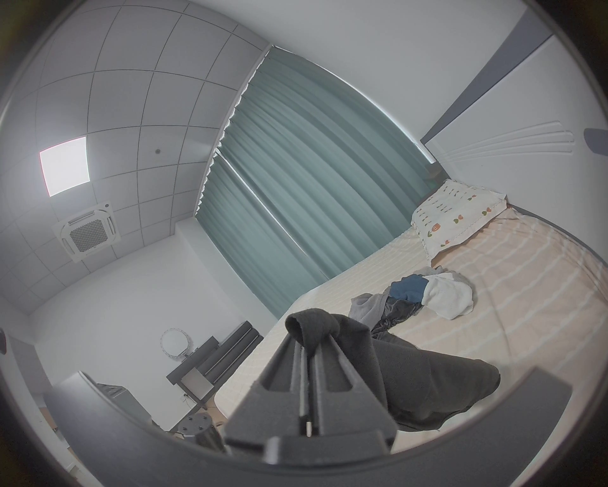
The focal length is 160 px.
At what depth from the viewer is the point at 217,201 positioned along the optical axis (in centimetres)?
258.7

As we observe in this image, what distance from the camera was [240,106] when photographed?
5.577 feet

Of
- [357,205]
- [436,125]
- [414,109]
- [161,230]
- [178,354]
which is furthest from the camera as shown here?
[161,230]

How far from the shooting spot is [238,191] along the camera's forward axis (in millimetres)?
2265

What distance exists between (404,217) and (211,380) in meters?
3.312

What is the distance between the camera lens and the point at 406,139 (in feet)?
3.793

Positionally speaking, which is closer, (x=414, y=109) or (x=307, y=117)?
(x=414, y=109)

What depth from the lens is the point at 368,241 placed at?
1684 millimetres

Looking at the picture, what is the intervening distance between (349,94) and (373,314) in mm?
1801

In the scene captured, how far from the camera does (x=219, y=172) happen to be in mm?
2312

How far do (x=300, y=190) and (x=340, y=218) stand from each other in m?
0.549

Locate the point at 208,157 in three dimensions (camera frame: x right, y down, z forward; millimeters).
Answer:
(-1521, -1377, 2215)

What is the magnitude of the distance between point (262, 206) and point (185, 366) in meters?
2.591

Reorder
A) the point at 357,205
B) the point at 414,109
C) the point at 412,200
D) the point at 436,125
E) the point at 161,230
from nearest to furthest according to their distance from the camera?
the point at 436,125 → the point at 414,109 → the point at 412,200 → the point at 357,205 → the point at 161,230

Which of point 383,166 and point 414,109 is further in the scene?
point 383,166

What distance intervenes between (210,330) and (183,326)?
18.68 inches

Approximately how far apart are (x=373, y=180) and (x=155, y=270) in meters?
3.688

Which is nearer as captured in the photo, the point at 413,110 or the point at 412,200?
the point at 413,110

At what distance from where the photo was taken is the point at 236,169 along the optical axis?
6.983 ft

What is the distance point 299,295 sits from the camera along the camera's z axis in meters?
2.494

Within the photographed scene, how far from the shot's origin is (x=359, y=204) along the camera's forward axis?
1.589 meters

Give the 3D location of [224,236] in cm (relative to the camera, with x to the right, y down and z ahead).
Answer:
(-145.3, -13.2, 284.5)

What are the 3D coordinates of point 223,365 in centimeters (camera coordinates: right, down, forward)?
(-124.5, 189.7, 203.8)
